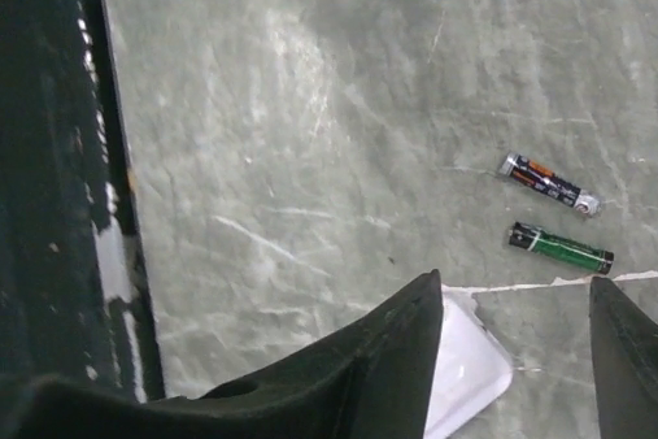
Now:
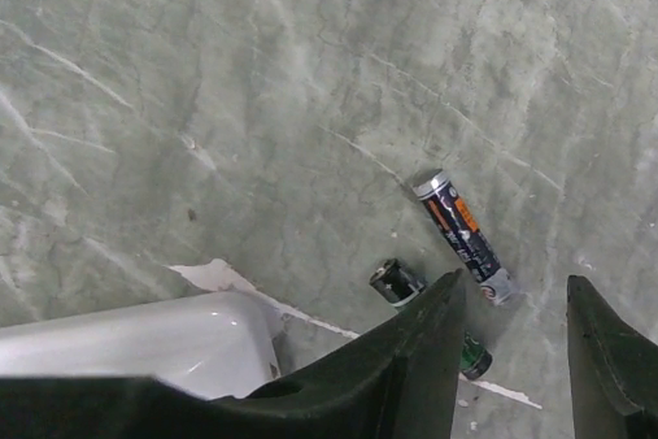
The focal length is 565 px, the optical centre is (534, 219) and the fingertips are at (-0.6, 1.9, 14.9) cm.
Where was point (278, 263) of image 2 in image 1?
[451, 263]
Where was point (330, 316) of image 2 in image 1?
[499, 281]
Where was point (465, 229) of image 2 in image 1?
[544, 176]
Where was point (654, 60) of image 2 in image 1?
[599, 7]
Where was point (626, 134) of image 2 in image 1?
[611, 63]
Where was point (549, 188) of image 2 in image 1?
[584, 125]
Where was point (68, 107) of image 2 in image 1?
[305, 234]
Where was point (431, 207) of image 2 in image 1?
[516, 175]
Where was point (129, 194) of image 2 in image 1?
[355, 265]
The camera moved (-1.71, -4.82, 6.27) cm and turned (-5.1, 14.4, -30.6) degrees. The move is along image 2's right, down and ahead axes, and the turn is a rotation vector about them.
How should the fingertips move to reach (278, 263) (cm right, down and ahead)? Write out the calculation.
In image 1: (451, 263)
Lens distortion: small
With the camera's turn undone = (451, 263) rotated by (5.1, -14.4, 30.6) degrees = (305, 125)
Shift in y = 125 - 263 = -138 px
Pixels from centre = 125 - 219 = -94 px
Depth = (focal length × move down - pixels from centre × move ahead) / shift = (565 × (-4.82) - (-94) × 6.27) / (-138) = (-2723.3 - (-589.38)) / (-138) = -2133.92 / (-138) = 15.5 cm
Right of the camera = (x - centre x) × depth / focal length = (278 - 534) × 15.5 / 565 = -7.0 cm
Down from the camera = (y - centre y) × depth / focal length = (263 - 219) × 15.5 / 565 = 1.2 cm
Offset = (right, down, depth) - fingertips = (-7.0, 1.2, 15.5) - (-0.6, 1.9, 14.9) = (-6.4, -0.7, 0.6) cm
Between the fingers? no
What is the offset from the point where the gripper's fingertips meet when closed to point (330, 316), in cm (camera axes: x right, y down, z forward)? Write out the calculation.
In image 1: (499, 281)
Lens distortion: small
With the camera's turn undone = (499, 281) rotated by (5.1, -14.4, 30.6) degrees = (343, 168)
Shift in y = 168 - 316 = -148 px
Pixels from centre = 168 - 219 = -51 px
Depth = (focal length × move down - pixels from centre × move ahead) / shift = (565 × (-4.82) - (-51) × 6.27) / (-148) = (-2723.3 - (-319.77)) / (-148) = -2403.53 / (-148) = 16.2 cm
Right of the camera = (x - centre x) × depth / focal length = (330 - 534) × 16.2 / 565 = -5.8 cm
Down from the camera = (y - centre y) × depth / focal length = (316 - 219) × 16.2 / 565 = 2.8 cm
Offset = (right, down, depth) - fingertips = (-5.8, 2.8, 16.2) - (-0.6, 1.9, 14.9) = (-5.2, 0.9, 1.3) cm
Between the fingers? no
